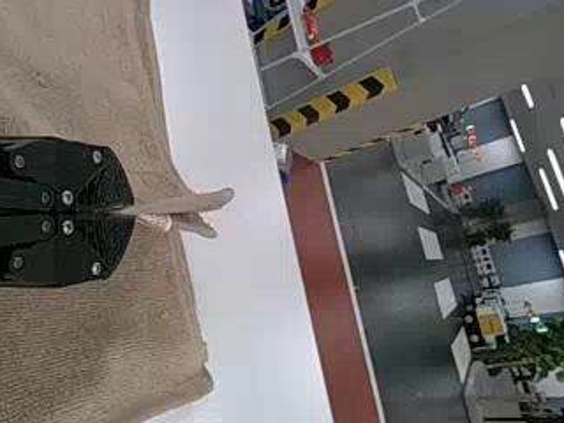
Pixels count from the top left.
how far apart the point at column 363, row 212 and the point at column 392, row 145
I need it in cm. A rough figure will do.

Roughly 314 cm.

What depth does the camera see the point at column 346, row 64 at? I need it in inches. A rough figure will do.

I'd say 81 in.

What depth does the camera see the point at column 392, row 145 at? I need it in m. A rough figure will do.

Maybe 6.66 m.

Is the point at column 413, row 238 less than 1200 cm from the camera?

yes

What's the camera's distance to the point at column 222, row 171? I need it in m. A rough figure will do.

That's 0.39 m.

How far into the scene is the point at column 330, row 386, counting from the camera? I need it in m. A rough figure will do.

Estimated at 2.24 m.

